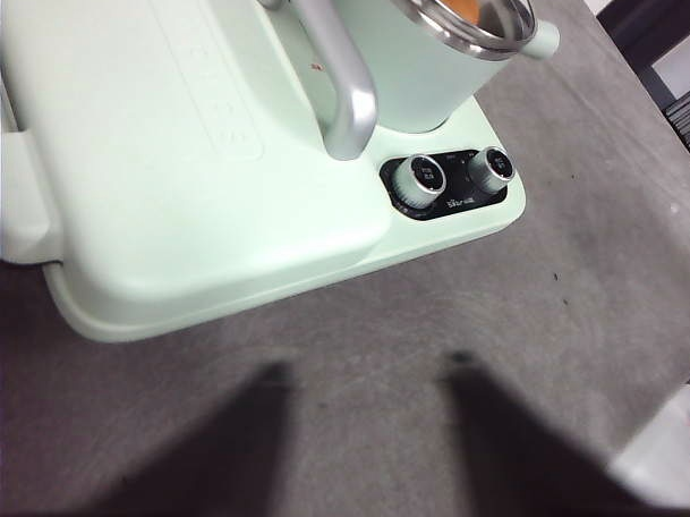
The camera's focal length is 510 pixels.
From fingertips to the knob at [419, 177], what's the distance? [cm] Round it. 22 centimetres.
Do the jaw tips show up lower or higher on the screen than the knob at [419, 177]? Lower.
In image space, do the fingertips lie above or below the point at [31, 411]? Above.
